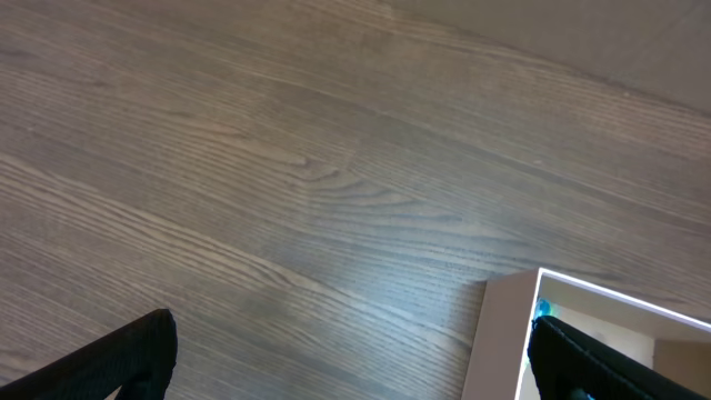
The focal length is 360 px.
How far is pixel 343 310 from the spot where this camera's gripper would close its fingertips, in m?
0.28

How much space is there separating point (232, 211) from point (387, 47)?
28.6 centimetres

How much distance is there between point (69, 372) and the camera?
6.2 cm

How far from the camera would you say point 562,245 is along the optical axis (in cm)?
40.2

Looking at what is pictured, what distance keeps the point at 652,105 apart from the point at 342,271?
457mm

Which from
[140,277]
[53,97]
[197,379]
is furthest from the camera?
[53,97]

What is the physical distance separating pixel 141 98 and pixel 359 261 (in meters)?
0.32

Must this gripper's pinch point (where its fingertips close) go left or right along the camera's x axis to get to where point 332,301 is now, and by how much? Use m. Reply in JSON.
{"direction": "left", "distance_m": 0.024}

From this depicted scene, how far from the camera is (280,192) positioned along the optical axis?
39.9 centimetres

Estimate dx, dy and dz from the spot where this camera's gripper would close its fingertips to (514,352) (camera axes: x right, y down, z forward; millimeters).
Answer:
(125, 85, 185)

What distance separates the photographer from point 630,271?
397 millimetres

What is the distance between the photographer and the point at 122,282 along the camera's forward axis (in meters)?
0.36

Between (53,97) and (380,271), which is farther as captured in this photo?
(53,97)

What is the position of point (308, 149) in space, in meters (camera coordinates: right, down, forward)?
(-0.056, -0.060, 0.418)

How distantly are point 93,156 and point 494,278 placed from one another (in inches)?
18.14

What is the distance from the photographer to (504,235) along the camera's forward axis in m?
0.40

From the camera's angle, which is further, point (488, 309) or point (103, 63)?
point (103, 63)

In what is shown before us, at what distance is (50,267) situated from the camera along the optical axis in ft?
1.18

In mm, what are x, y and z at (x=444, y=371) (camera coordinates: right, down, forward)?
(87, 168, 355)

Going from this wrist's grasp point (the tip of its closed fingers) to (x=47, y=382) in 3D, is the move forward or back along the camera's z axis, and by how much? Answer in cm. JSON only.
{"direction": "back", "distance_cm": 3.6}

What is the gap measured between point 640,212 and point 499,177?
17.1cm

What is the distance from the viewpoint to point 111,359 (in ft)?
0.23

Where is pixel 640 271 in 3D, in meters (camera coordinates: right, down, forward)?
(0.316, 0.079, 0.398)

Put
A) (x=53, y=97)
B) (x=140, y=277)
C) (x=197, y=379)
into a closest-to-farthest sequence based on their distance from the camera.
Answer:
(x=197, y=379) → (x=140, y=277) → (x=53, y=97)

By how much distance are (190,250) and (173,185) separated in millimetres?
77

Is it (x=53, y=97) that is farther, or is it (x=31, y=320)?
(x=53, y=97)

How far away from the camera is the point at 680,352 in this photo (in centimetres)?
34.2
